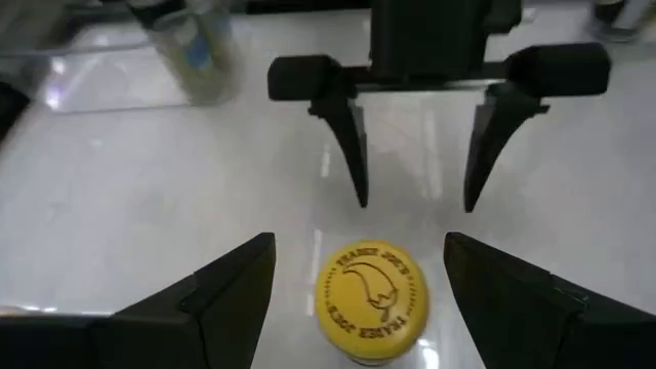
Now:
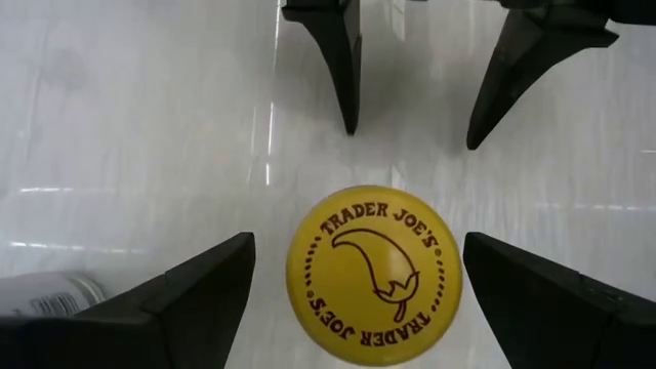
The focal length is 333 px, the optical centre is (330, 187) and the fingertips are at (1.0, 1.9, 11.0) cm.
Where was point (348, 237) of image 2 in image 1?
[352, 267]
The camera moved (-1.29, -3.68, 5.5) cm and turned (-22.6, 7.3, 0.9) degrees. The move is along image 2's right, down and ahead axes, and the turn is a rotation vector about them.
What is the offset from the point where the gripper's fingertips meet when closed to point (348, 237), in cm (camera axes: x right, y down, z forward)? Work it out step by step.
Same point in image 1: (352, 267)
Lens distortion: small
With the camera's turn undone = (352, 267) rotated by (22.6, -7.3, -0.9) degrees = (309, 134)
Shift in y = 134 − 237 = -103 px
Pixels from centre = 134 − 187 = -53 px
Depth = (focal length × move down − pixels from centre × move ahead) / shift = (333 × (-3.68) − (-53) × 5.5) / (-103) = (-1225.44 − (-291.5)) / (-103) = -933.94 / (-103) = 9.1 cm
Right of the camera = (x − centre x) × depth / focal length = (348 − 330) × 9.1 / 333 = 0.5 cm
Down from the camera = (y − centre y) × depth / focal length = (237 − 187) × 9.1 / 333 = 1.4 cm
From the fingertips = (right, down, depth) − fingertips = (0.5, 1.4, 9.1) − (1.0, 1.9, 11.0) = (-0.5, -0.5, -1.9) cm
Is that point where the fingertips would close? maybe
